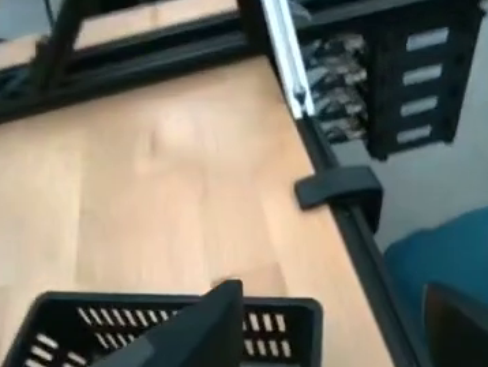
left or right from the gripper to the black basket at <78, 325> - Left.
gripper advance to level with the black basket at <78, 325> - 4.5 inches.
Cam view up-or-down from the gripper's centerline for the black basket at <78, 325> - Down.
